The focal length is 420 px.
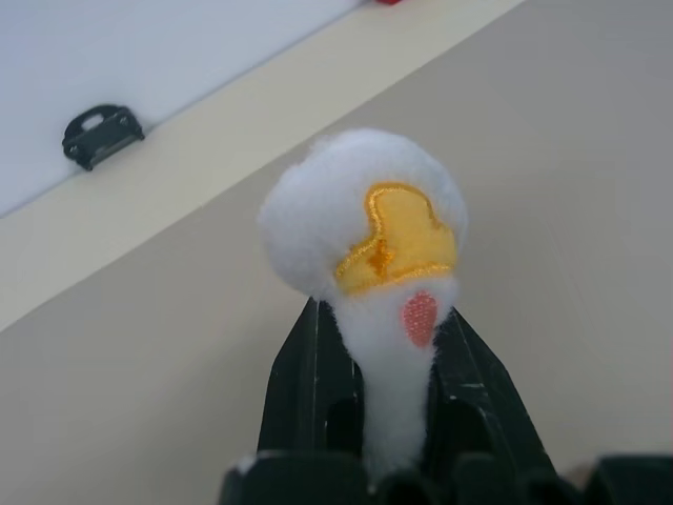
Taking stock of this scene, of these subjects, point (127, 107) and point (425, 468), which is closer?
point (425, 468)

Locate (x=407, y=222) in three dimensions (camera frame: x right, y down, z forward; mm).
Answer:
(12, -5, 69)

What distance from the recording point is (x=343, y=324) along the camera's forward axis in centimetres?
6.8

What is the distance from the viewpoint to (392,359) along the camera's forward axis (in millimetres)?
64

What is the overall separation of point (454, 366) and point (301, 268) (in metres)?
0.03

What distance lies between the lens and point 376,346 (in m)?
0.06

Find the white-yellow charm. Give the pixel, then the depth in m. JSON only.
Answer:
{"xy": [368, 231], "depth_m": 0.068}

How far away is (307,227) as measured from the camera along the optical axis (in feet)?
0.23

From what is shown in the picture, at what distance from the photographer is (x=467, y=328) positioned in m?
0.07

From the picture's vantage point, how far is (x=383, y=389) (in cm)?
6.4

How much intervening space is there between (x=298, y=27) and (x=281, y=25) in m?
0.02

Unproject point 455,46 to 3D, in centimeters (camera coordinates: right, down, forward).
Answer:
(10.6, -18.4, 36.2)

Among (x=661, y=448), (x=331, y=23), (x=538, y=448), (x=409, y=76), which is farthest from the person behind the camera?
(x=331, y=23)

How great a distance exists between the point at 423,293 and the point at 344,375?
0.02 m

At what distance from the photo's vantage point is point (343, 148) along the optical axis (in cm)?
7.5

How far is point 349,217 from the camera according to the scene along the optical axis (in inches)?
2.70

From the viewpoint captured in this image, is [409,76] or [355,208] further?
[409,76]
